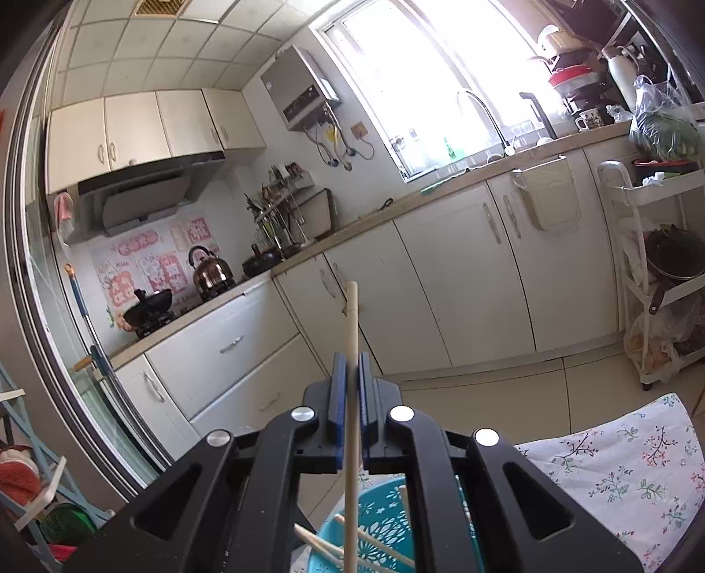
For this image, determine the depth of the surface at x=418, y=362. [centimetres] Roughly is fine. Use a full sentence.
Along the camera's viewing axis, the surface at x=418, y=362 is 118 centimetres out.
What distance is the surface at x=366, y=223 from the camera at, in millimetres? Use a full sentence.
Looking through the camera, the surface at x=366, y=223 is about 1024 millimetres away.
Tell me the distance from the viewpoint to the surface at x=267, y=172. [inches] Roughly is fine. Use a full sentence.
Looking through the camera, the surface at x=267, y=172 is about 70 inches away.
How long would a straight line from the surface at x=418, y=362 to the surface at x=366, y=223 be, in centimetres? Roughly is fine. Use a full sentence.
The surface at x=366, y=223 lies at a distance from the surface at x=418, y=362 of about 65 centimetres.
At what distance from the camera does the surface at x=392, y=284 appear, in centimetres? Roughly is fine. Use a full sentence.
In this image, the depth of the surface at x=392, y=284 is roughly 107 centimetres.
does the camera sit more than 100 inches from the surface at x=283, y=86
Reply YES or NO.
NO
